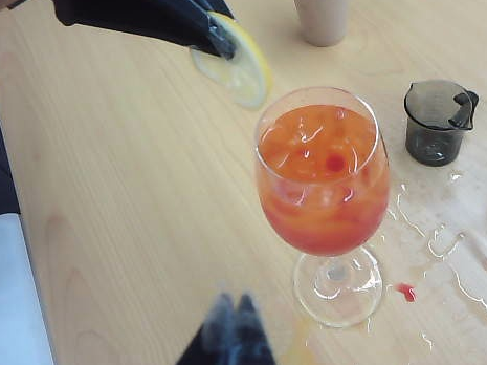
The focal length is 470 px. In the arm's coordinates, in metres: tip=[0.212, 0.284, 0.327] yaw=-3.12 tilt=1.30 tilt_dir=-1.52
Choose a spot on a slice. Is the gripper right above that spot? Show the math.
Slice: pixel (241, 70)
Going straight down, the gripper lands: below the picture
Offset right in the picture ≈ -0.018 m
Offset up in the picture ≈ 0.127 m
Picture right, in the arm's axes = (cos(yaw), sin(yaw)) = (cos(-3.12), sin(-3.12)) = (-1.000, -0.022)
Picture up, in the arm's axes = (-sin(yaw), cos(yaw)) = (0.022, -1.000)
Move = offset right × picture right + offset up × picture up = -0.018 × (-1.000, -0.022) + 0.127 × (0.022, -1.000) = (0.021, -0.127) m
New position = tip + move = (0.212, 0.284) + (0.021, -0.127) = (0.233, 0.157) m
Distance to move = √(0.021² + (-0.127)²) = 0.129 m
Lined up (within 0.02 m)? 0.129 ≥ 0.02, so no
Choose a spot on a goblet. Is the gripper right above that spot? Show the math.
Goblet: pixel (323, 172)
Going straight down, the gripper lands: below the picture
Offset right in the picture ≈ 0.016 m
Offset up in the picture ≈ 0.112 m
Picture right, in the arm's axes = (cos(yaw), sin(yaw)) = (cos(-3.12), sin(-3.12)) = (-1.000, -0.022)
Picture up, in the arm's axes = (-sin(yaw), cos(yaw)) = (0.022, -1.000)
Move = offset right × picture right + offset up × picture up = 0.016 × (-1.000, -0.022) + 0.112 × (0.022, -1.000) = (-0.014, -0.112) m
New position = tip + move = (0.212, 0.284) + (-0.014, -0.112) = (0.198, 0.172) m
Distance to move = √((-0.014)² + (-0.112)²) = 0.113 m
Lined up (within 0.02 m)? 0.113 ≥ 0.02, so no
